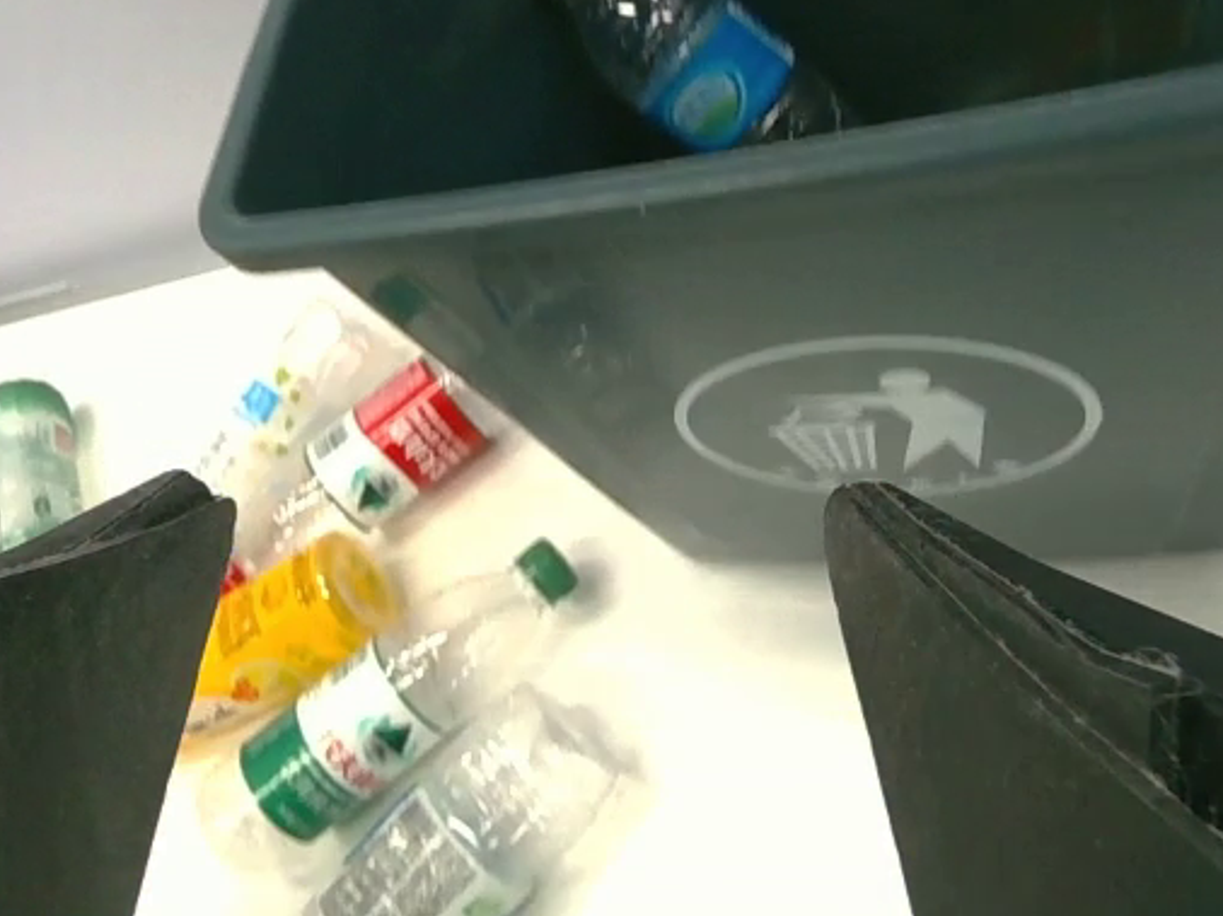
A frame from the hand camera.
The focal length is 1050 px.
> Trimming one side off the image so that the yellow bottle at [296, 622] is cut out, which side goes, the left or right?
left
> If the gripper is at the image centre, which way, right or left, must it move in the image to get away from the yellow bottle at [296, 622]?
right
